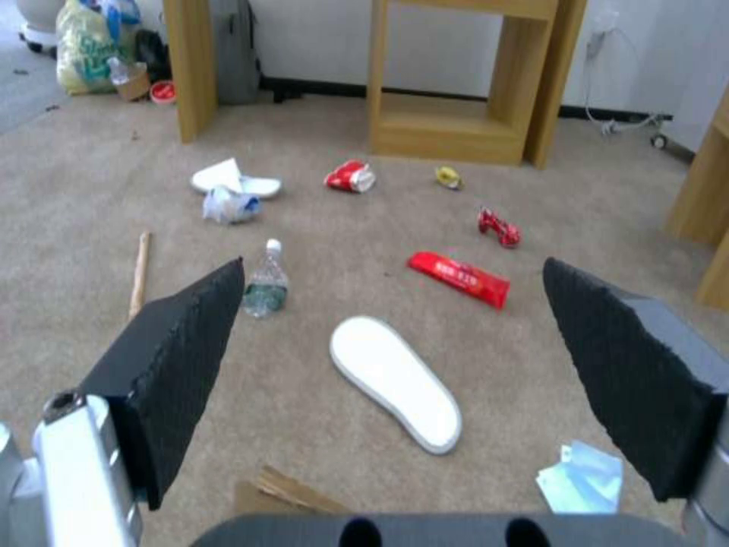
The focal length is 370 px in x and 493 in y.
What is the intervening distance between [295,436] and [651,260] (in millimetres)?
1043

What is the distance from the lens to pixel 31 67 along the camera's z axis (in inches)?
70.29

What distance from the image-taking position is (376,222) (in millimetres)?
1028

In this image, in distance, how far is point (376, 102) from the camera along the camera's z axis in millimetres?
1294

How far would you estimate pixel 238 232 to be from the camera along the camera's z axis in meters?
0.933

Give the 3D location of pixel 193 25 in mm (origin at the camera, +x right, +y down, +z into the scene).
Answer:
(-626, -676, 1319)

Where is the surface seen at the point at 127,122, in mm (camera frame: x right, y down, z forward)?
(-914, -434, 1395)

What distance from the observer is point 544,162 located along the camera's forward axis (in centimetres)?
140.8

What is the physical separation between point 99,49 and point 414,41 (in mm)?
1399

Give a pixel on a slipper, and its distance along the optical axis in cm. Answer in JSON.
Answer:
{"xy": [396, 384], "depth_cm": 60.8}

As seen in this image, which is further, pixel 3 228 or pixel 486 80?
pixel 486 80

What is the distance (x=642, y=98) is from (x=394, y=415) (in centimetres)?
219.9

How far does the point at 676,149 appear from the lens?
1.770 metres

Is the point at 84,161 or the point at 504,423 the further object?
the point at 84,161

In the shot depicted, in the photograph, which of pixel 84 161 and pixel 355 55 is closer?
pixel 84 161

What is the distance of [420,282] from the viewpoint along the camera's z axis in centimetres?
85.8

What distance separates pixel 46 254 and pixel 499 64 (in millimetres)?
1634

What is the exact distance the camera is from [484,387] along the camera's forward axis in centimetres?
65.9
